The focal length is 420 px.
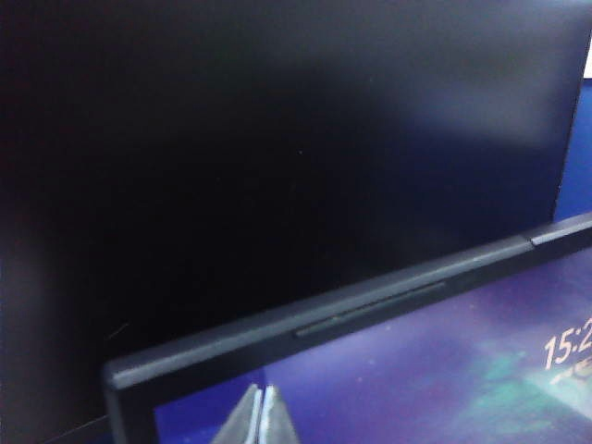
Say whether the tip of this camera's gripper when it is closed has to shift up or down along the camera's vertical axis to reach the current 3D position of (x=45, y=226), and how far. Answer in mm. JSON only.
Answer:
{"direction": "up", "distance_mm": 37}

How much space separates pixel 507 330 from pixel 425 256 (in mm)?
216

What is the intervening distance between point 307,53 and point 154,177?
0.108 metres

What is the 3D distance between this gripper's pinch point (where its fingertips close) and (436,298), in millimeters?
59

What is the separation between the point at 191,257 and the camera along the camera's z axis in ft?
0.758

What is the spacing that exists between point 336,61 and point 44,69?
0.492 ft

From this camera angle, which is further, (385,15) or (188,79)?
(385,15)

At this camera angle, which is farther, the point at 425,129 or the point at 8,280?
the point at 425,129

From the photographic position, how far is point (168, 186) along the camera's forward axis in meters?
0.212

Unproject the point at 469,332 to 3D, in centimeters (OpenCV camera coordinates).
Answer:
(5.4, 3.6, 13.8)

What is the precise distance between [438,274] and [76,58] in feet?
0.539

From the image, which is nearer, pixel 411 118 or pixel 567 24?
pixel 411 118

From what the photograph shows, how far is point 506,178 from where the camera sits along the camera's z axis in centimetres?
39.9

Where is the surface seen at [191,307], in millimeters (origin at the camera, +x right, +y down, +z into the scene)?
(-64, 48, 241)

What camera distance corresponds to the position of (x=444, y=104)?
0.316 metres

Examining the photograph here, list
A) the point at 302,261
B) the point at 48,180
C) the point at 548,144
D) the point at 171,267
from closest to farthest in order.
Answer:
the point at 48,180 < the point at 171,267 < the point at 302,261 < the point at 548,144

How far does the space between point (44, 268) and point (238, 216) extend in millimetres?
97

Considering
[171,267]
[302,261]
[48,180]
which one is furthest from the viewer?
[302,261]

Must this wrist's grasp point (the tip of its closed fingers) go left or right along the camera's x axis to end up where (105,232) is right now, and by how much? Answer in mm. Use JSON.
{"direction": "left", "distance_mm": 85}

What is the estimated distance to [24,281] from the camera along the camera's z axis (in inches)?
7.36

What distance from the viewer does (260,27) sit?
215 millimetres

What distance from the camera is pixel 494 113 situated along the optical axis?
0.356 meters

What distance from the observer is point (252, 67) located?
219 mm

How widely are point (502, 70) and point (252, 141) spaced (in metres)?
0.236

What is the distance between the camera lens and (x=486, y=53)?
326 millimetres

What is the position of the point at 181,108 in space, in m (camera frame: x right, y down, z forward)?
(-0.059, -0.056, 0.204)

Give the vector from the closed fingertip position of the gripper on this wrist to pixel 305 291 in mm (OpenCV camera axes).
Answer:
(11, 10, 195)
